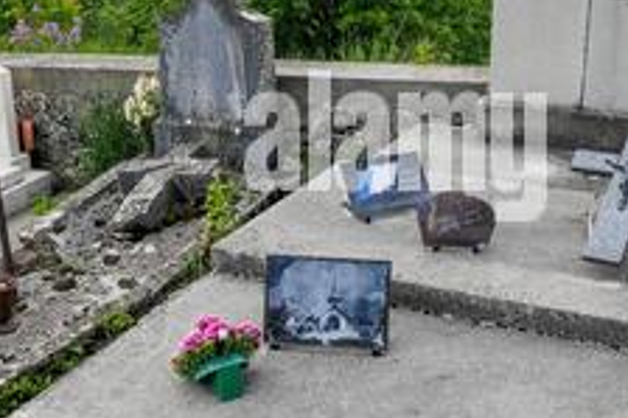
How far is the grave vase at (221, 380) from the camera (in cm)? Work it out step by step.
Edge pixels: (193, 377), (248, 377)
Actual span ≈ 25.4 cm
Apparent span = 248 - 193 = 55 px
Focal length ≈ 950 px
Depth = focal length · actual span / apparent span = 950 · 25.4 / 55 = 438.7 cm
